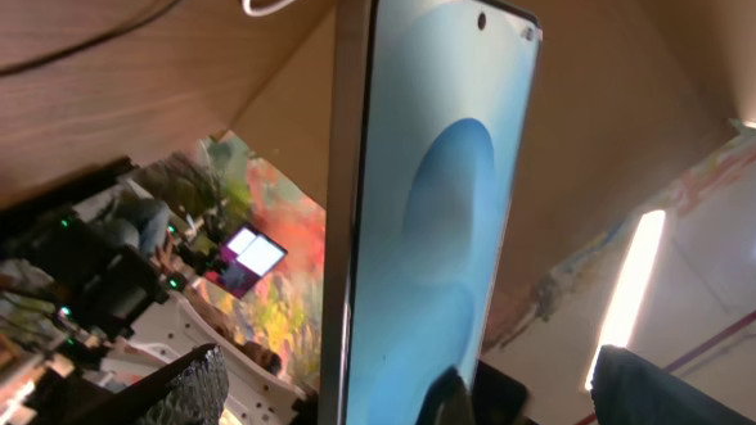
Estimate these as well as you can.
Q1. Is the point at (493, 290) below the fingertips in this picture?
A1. no

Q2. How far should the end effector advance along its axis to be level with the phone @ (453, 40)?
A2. 1.6 centimetres

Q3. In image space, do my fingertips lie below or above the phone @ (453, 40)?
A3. below

